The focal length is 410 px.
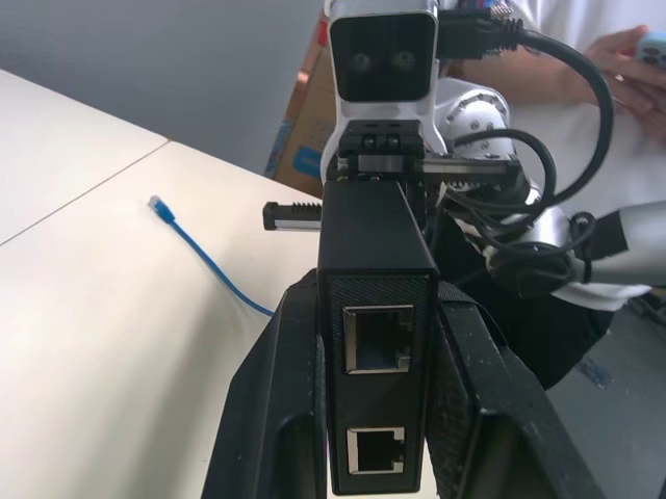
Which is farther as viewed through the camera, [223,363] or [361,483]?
[223,363]

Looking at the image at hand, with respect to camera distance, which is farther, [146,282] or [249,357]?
[146,282]

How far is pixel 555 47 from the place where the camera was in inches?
6.40

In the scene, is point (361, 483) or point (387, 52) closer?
point (361, 483)

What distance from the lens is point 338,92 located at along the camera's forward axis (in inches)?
6.96

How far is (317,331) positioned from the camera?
0.240 ft

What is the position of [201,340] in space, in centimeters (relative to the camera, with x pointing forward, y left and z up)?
(34.4, 11.0, -7.5)

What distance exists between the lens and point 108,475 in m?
0.23

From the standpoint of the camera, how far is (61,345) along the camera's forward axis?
0.29 metres

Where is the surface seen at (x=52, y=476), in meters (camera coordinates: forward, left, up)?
(0.223, 0.154, -0.124)

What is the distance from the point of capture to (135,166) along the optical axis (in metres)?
0.55

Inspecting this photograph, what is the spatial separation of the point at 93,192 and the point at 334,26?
0.41 metres

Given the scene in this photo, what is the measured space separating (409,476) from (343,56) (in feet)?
0.49

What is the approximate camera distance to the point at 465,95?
0.977 feet

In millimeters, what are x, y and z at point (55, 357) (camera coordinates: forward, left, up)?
(279, 191, -73)

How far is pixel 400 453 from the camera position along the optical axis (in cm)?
8.3

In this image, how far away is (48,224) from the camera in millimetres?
387

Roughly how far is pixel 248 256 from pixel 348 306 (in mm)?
408

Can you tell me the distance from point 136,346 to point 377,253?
29.6cm

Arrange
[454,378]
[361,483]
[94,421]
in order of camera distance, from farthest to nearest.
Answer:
[94,421] → [361,483] → [454,378]

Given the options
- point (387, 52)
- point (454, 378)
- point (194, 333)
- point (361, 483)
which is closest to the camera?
point (454, 378)

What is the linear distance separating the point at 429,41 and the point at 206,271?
1.077ft

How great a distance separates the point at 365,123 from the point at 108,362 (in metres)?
0.25
